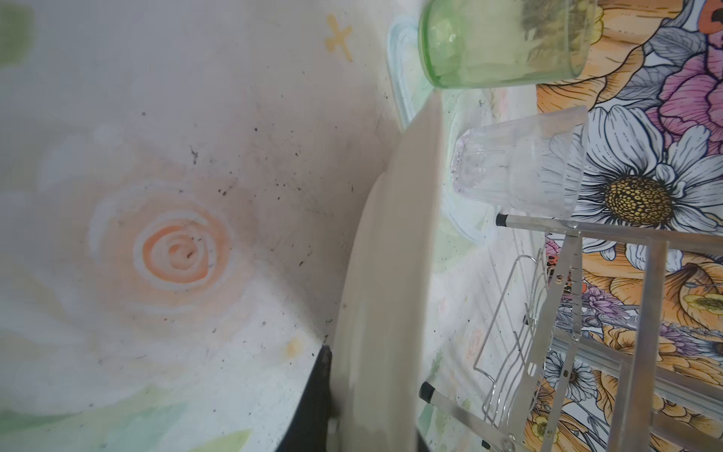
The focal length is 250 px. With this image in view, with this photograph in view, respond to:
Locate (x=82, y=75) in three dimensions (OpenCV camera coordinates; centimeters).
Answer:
(-8.9, -4.3, 8.3)

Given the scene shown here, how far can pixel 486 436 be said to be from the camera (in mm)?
217

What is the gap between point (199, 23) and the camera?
10.2 centimetres

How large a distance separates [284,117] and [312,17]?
52mm

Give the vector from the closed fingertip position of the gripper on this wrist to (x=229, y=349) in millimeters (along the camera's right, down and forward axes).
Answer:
(-61, 11, 33)

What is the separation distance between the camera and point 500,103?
0.310 m

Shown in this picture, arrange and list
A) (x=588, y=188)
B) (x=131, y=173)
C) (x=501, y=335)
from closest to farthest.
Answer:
(x=131, y=173) < (x=501, y=335) < (x=588, y=188)

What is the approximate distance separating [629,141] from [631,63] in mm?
112

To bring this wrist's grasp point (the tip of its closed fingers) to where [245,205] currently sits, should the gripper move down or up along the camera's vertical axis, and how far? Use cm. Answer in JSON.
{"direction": "up", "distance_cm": 5.6}

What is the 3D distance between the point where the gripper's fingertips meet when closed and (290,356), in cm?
7.3

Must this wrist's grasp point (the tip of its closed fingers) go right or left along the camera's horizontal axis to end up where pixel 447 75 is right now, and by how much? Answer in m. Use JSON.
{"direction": "right", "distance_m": 0.072}

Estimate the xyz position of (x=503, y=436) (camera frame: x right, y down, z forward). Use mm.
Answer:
(126, 171, 211)

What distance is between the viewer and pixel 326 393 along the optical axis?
0.071 metres

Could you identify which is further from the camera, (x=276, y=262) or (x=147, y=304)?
(x=276, y=262)

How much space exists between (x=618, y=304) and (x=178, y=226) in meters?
0.877

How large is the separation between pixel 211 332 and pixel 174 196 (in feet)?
0.201

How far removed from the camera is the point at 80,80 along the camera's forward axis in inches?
3.26

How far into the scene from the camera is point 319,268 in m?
0.155

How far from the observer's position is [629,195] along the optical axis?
437 mm

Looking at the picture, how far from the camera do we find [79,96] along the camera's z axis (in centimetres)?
8.3

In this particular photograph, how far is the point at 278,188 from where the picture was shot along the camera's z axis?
13.2 cm

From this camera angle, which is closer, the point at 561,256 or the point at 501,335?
the point at 561,256

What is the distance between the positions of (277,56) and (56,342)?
136mm

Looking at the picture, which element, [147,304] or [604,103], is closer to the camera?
[147,304]

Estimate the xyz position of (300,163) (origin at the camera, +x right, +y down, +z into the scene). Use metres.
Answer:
(-0.028, -0.028, 0.138)

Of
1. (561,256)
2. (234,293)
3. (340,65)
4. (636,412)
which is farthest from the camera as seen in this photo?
(561,256)

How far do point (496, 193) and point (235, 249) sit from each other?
0.213 metres
